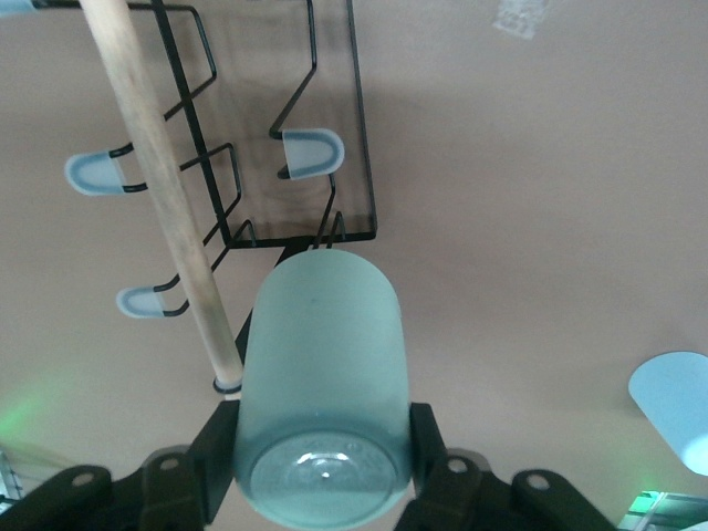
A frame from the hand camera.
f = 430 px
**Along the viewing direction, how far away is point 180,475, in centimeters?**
Approx. 10.9 centimeters

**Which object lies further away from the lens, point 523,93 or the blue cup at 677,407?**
The blue cup at 677,407

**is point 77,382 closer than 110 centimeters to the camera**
Yep

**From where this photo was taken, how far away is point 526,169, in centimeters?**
Approx. 32.3 centimeters

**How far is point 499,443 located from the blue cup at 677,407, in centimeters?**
Approx. 18.2 centimeters

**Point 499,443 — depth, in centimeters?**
Approx. 48.2 centimeters

